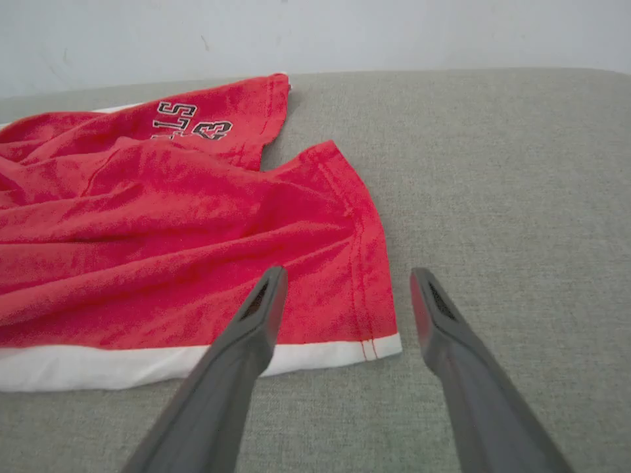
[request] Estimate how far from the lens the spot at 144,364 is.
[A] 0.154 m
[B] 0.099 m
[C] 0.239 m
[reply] A
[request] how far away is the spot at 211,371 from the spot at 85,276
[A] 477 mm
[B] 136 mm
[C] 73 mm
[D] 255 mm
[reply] B
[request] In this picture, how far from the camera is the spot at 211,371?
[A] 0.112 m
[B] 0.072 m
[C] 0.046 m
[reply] B
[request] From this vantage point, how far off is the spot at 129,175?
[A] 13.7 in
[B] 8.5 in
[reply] B
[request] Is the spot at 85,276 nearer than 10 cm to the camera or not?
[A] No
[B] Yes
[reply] A
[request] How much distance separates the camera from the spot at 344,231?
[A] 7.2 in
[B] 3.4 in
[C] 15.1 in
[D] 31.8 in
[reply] A
